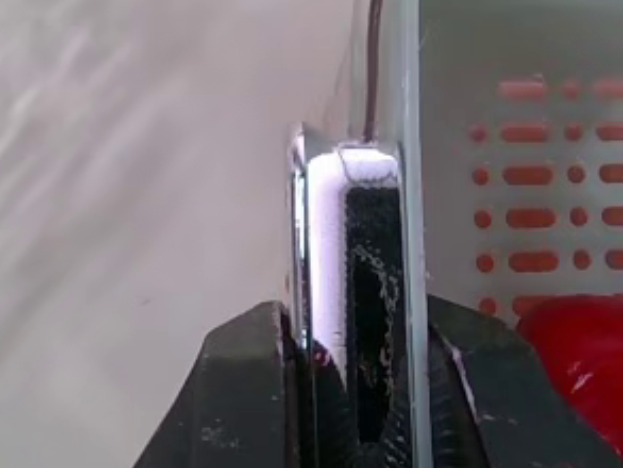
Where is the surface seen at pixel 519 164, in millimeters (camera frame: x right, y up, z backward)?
(39, 13, -159)

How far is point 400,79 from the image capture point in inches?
3.23

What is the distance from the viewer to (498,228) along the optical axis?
156mm

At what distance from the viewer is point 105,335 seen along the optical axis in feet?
0.531

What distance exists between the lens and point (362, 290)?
0.079m

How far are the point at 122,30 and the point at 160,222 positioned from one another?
3.9cm

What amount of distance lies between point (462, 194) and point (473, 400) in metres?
0.091

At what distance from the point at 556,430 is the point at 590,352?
0.069 m

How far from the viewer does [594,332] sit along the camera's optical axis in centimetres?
13.5

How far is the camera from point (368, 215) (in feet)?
0.263

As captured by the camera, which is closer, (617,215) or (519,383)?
(519,383)

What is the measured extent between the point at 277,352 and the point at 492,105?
9.7 centimetres

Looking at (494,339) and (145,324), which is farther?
(145,324)

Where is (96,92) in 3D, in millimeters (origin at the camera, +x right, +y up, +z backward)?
(-43, 28, -166)

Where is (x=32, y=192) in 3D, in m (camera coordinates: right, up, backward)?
(-0.055, 0.008, -0.163)

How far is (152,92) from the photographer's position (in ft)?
0.550

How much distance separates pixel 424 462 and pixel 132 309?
0.099 metres

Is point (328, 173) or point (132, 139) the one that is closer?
point (328, 173)

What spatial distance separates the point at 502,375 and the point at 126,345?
0.104m

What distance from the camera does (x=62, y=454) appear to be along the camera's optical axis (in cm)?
15.7

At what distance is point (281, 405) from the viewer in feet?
0.232
